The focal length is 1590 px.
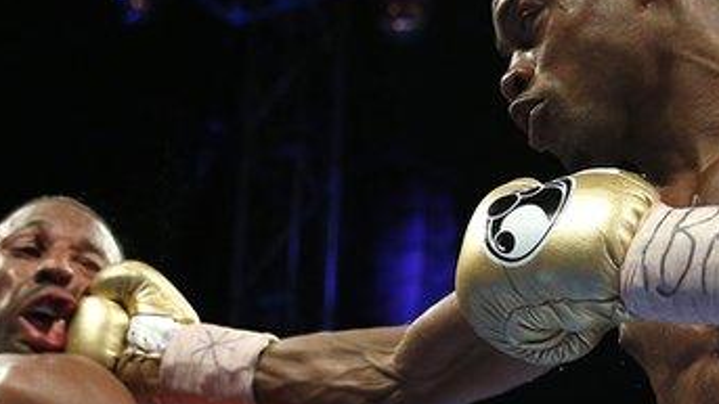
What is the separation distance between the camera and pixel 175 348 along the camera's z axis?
2793 mm

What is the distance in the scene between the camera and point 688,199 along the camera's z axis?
2100 mm

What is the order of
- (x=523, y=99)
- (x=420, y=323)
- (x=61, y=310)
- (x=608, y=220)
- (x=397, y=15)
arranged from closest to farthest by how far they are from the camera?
(x=608, y=220)
(x=523, y=99)
(x=420, y=323)
(x=61, y=310)
(x=397, y=15)

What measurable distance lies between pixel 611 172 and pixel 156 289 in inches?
53.2

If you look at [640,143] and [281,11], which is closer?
[640,143]

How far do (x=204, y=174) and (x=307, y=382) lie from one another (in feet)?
15.9

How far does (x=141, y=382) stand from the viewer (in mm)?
2818

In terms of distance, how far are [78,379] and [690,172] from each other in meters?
1.13

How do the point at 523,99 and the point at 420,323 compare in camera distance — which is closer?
the point at 523,99

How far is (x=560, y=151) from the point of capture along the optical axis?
2.18 m

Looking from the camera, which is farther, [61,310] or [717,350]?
[61,310]

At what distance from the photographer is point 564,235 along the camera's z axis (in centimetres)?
174

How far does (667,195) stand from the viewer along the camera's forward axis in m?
2.14

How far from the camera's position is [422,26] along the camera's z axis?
6.37m

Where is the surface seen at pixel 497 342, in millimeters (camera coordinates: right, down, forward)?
(168, 171, 1930)

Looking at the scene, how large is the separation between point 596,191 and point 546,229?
7 centimetres

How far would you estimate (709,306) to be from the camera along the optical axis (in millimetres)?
1647

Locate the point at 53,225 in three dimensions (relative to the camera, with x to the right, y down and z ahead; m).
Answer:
(-0.66, 0.05, 3.45)

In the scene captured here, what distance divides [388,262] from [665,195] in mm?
5791

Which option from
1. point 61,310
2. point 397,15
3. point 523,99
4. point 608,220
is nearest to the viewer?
point 608,220

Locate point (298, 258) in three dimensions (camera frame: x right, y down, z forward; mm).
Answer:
(-256, 238, 6691)

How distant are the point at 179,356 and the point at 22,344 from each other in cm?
69

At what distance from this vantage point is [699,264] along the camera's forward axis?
1.65m
